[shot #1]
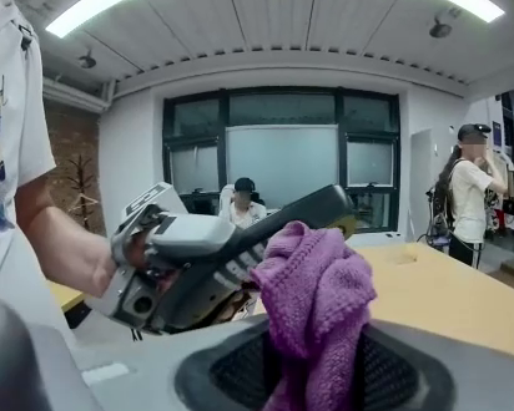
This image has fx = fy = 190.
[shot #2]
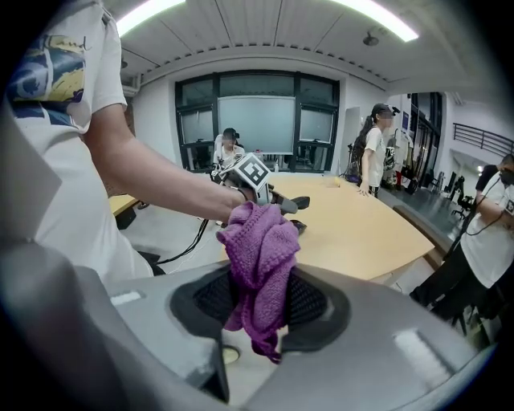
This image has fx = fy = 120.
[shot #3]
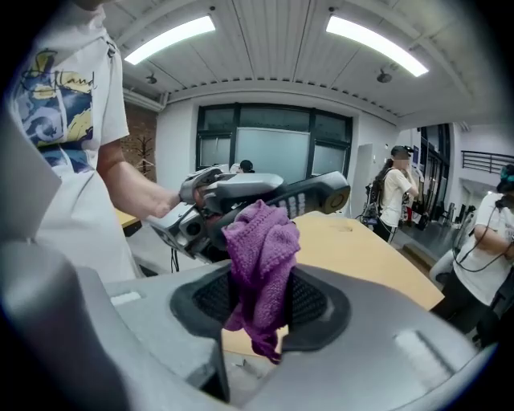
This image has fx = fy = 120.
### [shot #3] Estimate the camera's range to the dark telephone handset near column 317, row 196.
Roughly 0.13 metres

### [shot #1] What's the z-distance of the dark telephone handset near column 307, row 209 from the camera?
Roughly 0.13 metres

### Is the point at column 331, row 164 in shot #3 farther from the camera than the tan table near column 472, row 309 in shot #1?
Yes

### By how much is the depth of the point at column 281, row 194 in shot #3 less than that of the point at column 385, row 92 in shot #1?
1.98 metres

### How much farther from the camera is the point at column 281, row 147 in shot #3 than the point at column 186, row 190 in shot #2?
2.12 metres

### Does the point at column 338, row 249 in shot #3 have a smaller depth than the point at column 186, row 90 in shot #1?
Yes

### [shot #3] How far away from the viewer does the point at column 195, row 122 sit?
Roughly 2.14 metres

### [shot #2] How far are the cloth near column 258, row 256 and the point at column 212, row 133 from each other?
Roughly 2.72 metres

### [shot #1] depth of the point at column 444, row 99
Roughly 1.68 metres

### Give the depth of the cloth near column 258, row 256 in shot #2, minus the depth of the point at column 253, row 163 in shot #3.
-2.34 metres

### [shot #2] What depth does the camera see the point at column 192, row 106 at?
Roughly 1.86 metres

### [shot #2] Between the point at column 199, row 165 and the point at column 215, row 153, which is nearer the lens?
The point at column 215, row 153

